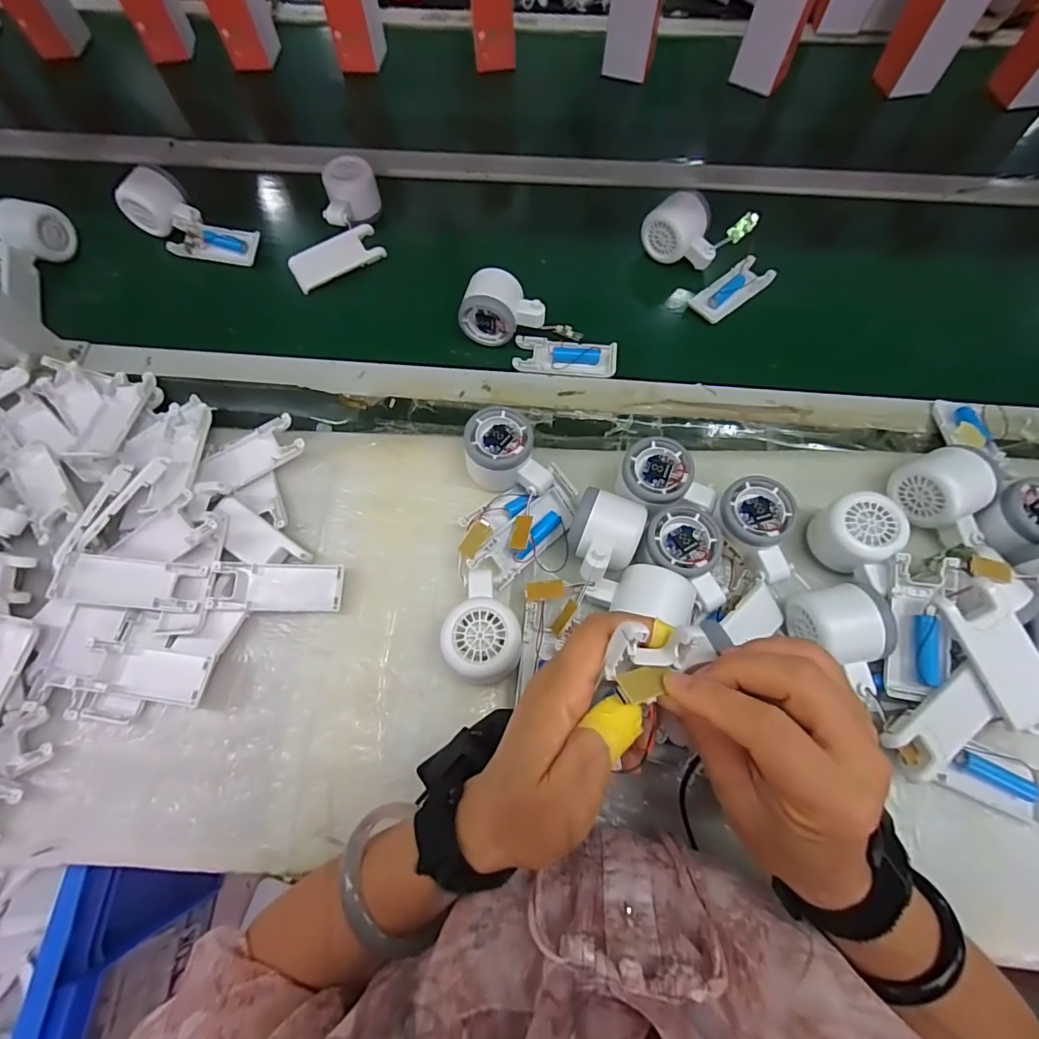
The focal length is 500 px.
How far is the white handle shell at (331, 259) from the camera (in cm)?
56.5
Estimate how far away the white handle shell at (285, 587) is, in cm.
41.1
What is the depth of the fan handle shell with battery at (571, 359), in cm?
51.2
